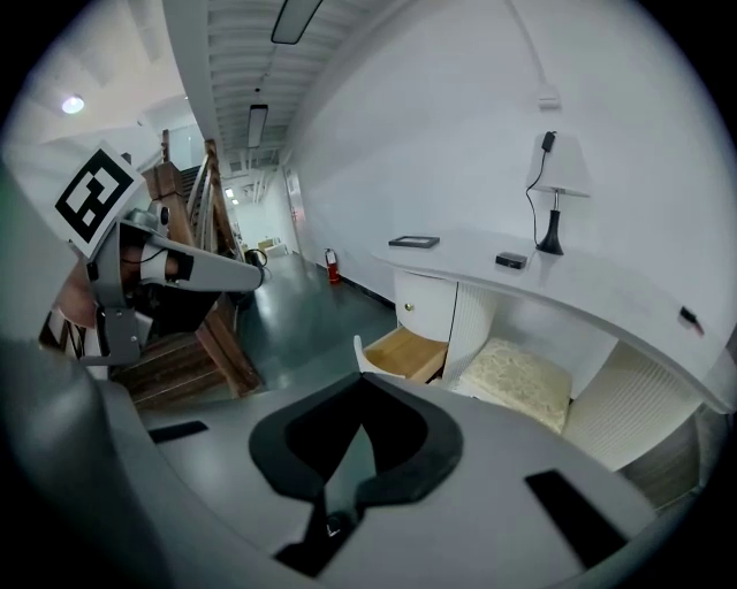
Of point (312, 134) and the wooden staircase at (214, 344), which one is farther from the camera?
Point (312, 134).

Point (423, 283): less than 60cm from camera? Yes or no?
Yes.

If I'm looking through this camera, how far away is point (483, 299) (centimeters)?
Approximately 46cm.

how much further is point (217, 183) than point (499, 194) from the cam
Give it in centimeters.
Approximately 126cm.

